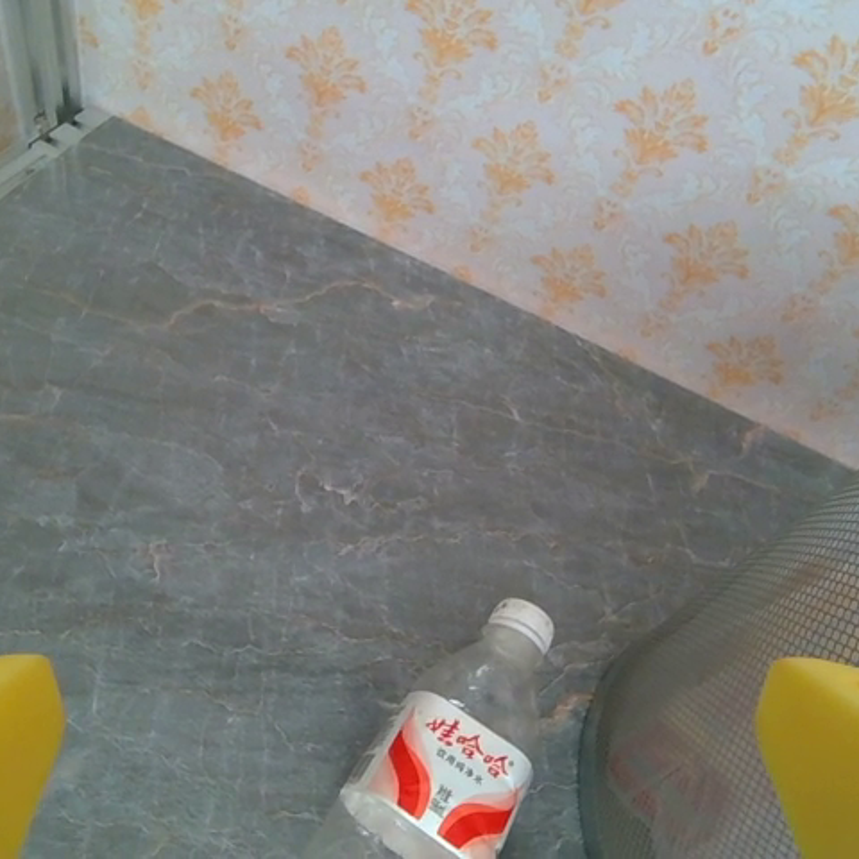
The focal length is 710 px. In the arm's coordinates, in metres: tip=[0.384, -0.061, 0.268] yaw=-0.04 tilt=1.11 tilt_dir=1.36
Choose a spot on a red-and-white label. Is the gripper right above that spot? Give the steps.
Red-and-white label: pixel (437, 765)
Where the gripper would land: (227, 858)
Gap right in the picture ≈ 0.073 m
Gap up in the picture ≈ 0.030 m
Picture right, in the arm's axes = (cos(yaw), sin(yaw)) = (cos(-0.04), sin(-0.04)) = (0.999, -0.040)
Picture up, in the arm's axes = (-sin(yaw), cos(yaw)) = (0.040, 0.999)
Move = gap right · picture right + gap up · picture up = 0.073 · (0.999, -0.040) + 0.030 · (0.040, 0.999) = (0.074, 0.027) m
Goal = tip + move = (0.384, -0.061) + (0.074, 0.027) = (0.458, -0.034) m
Length of the move = √(0.074² + 0.027²) = 0.079 m
Lined up (within 0.02 m)? 0.079 ≥ 0.02, so no
